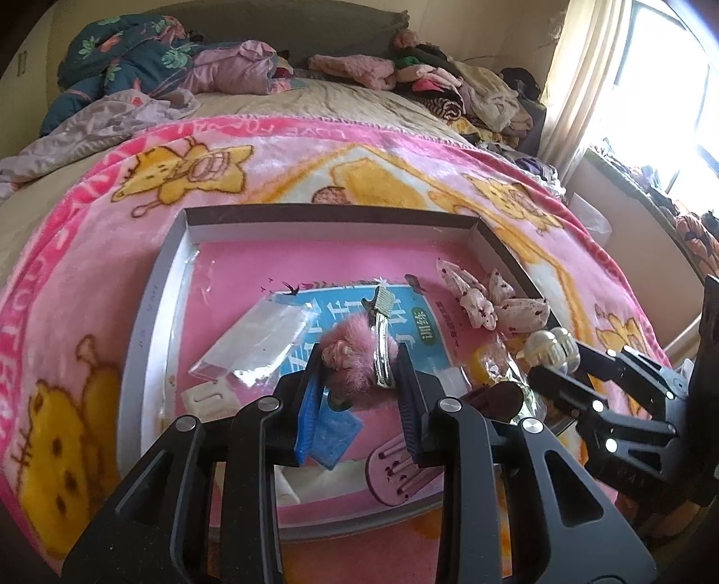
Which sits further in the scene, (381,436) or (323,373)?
(381,436)

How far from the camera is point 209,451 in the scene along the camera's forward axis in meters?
0.062

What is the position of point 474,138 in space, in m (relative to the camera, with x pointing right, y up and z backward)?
(0.671, 0.856, -1.340)

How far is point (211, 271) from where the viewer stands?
202 mm

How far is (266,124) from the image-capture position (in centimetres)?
45.5

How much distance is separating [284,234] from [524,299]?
208 mm

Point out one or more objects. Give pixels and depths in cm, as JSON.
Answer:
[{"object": "fluffy pink hair clip", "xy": [360, 355], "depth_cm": 10.6}, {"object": "tray", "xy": [153, 324], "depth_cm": 13.6}]

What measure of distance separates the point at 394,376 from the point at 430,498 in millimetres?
70

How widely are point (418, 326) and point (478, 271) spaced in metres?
0.116

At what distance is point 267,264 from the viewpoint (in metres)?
0.218

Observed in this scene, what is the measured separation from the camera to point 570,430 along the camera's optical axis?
162mm

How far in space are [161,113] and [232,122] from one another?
311 mm

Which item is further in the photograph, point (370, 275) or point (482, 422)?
point (370, 275)

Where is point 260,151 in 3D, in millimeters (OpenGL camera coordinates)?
(-149, 205, -368)

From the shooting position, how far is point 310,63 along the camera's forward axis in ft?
4.113

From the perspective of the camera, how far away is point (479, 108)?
4.132ft

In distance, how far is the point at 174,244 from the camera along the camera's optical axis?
0.177 metres

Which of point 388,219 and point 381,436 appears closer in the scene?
point 381,436
